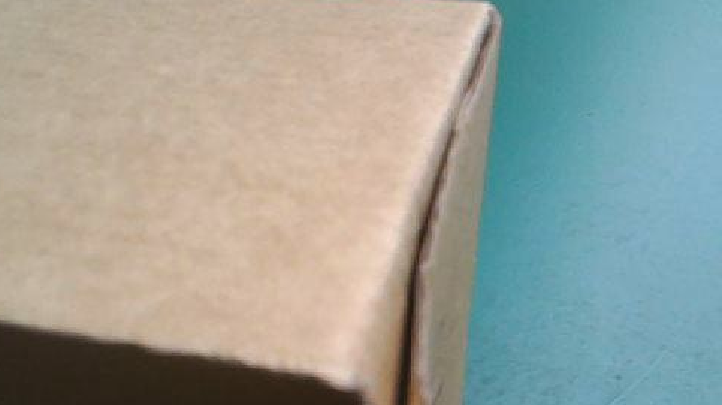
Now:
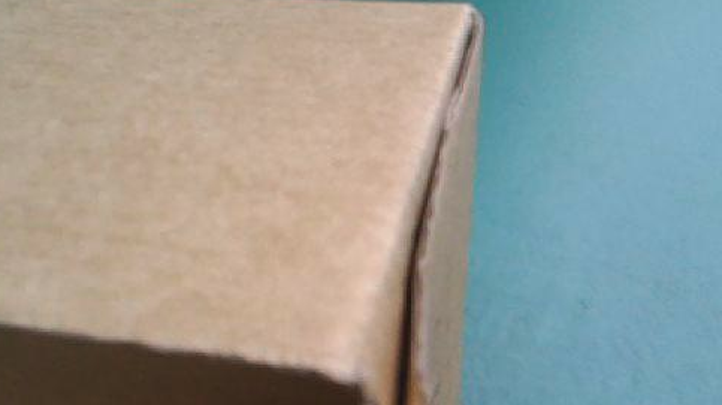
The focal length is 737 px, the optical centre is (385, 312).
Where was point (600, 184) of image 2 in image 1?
[628, 253]
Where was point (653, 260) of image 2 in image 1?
[692, 332]
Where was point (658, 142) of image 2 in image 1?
[687, 213]
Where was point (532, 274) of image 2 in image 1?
[560, 343]
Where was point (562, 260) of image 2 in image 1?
[592, 330]
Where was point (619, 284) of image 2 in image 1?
[656, 356]
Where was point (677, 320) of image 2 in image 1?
out of view
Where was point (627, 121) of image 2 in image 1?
[653, 193]
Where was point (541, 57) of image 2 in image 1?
[560, 131]
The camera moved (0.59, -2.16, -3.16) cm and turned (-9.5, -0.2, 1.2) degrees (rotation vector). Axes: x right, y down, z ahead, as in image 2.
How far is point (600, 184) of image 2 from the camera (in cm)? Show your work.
In image 1: (628, 253)
Lens distortion: small
Without the rotation = (628, 253) rotated by (9.5, 0.2, -1.2) degrees = (635, 122)
Parallax in y = 122 - 184 = -62 px
Pixels from centre = 122 - 312 = -190 px
Depth = (focal length * move down - pixels from centre * move ahead) / parallax = (737 * (-2.16) - (-190) * (-3.16)) / (-62) = (-1591.92 - 600.4) / (-62) = -2192.32 / (-62) = 35.4 cm
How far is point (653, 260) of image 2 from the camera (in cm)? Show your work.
In image 1: (692, 332)
Lens distortion: small
Without the rotation = (692, 332) rotated by (9.5, 0.2, -1.2) degrees = (697, 203)
Parallax in y = 203 - 260 = -57 px
Pixels from centre = 203 - 312 = -109 px
Depth = (focal length * move down - pixels from centre * move ahead) / parallax = (737 * (-2.16) - (-109) * (-3.16)) / (-57) = (-1591.92 - 344.44) / (-57) = -1936.36 / (-57) = 34.0 cm
